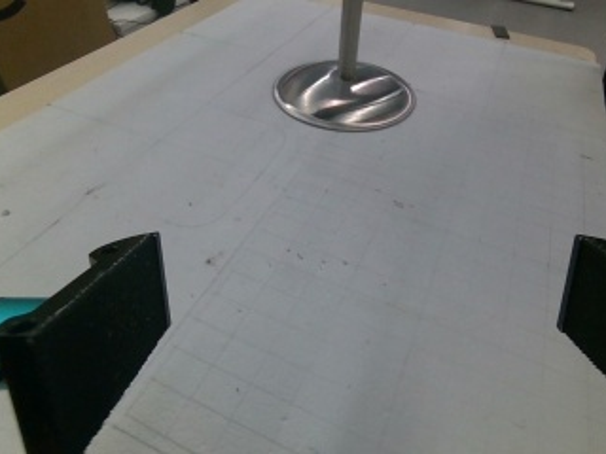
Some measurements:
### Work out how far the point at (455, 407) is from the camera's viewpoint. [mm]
208 millimetres from the camera.

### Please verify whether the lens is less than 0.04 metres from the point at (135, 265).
No

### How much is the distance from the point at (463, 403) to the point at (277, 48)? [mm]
Looks like 442 millimetres.

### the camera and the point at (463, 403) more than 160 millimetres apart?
Yes

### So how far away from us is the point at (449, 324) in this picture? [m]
It's about 0.241 metres away.

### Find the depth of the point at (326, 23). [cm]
56.3 centimetres, roughly.

